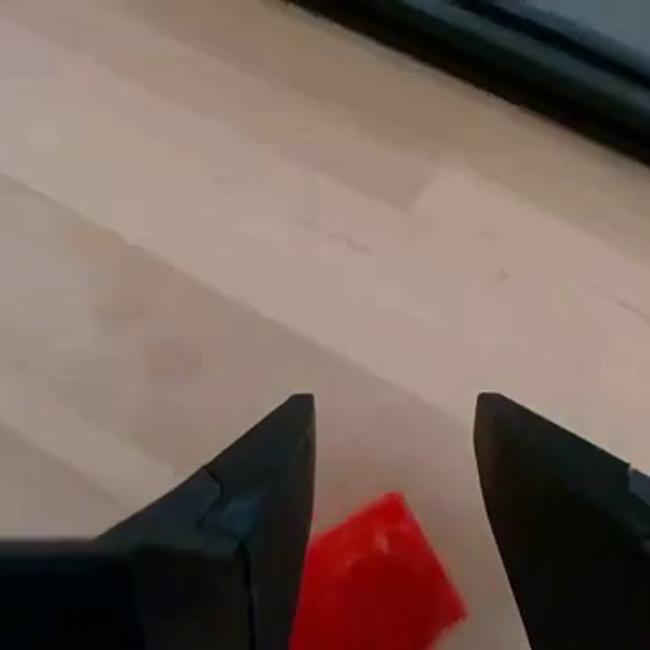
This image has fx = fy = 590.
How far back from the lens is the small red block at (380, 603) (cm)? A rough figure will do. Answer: 14cm
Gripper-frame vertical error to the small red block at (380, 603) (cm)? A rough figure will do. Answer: down 5cm
